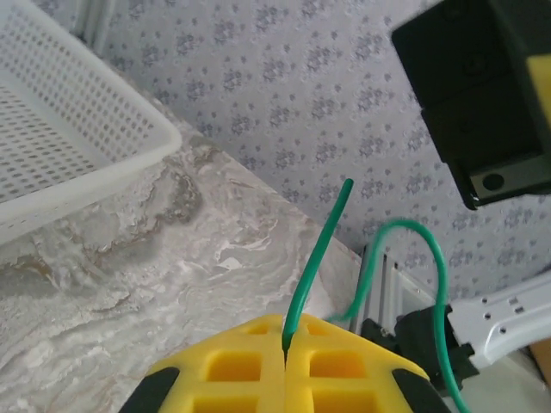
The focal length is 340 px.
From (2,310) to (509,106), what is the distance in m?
0.376

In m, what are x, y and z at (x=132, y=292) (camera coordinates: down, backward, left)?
(0.091, -0.360, 0.158)

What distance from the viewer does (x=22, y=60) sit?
445 mm

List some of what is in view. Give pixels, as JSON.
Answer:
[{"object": "green cable", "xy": [315, 258]}]

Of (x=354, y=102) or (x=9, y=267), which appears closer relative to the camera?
(x=9, y=267)

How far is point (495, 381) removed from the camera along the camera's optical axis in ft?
2.046

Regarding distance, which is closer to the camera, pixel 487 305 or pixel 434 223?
pixel 487 305

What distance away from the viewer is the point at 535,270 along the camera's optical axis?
2.108 feet

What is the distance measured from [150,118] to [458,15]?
1.299ft

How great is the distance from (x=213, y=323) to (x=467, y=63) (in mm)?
368

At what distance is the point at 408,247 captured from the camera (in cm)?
70.2

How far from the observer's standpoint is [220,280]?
1.429ft

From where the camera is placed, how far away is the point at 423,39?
0.091 metres

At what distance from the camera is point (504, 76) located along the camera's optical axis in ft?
0.289

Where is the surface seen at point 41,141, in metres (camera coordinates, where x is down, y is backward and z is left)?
(-0.082, -0.420, 0.299)

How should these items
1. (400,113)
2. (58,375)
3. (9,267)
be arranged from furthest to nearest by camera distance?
(400,113) → (9,267) → (58,375)

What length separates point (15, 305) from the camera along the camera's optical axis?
0.293 m

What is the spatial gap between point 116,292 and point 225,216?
20.8 centimetres
